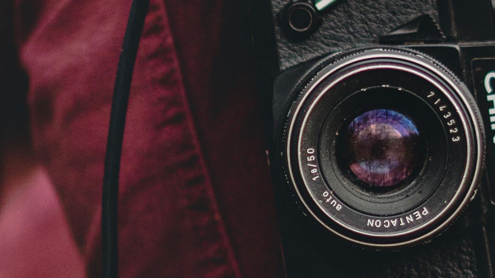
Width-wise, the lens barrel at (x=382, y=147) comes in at 2.4 inches.
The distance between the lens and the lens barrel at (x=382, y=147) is 23.6 inches.
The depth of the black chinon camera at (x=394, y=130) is 23.7 inches.
